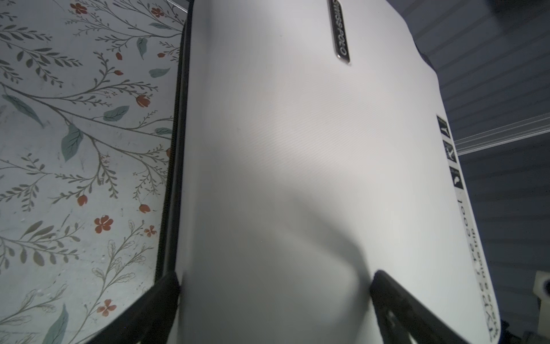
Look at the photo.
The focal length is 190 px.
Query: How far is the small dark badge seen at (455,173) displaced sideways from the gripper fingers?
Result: 18.4 centimetres right
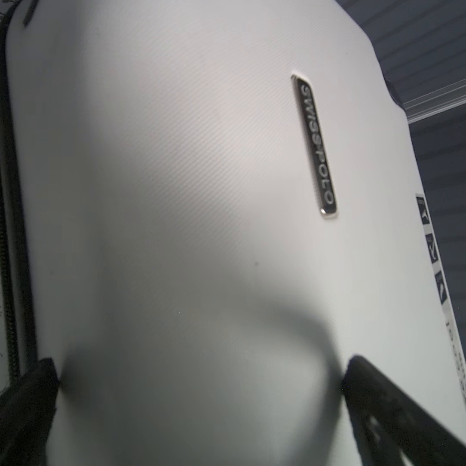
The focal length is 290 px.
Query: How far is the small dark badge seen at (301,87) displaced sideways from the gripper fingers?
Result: 4.7 centimetres right
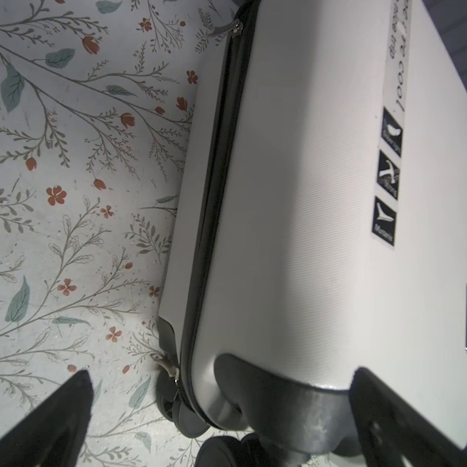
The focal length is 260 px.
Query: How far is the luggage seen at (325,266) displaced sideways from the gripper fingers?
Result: 5.1 centimetres right
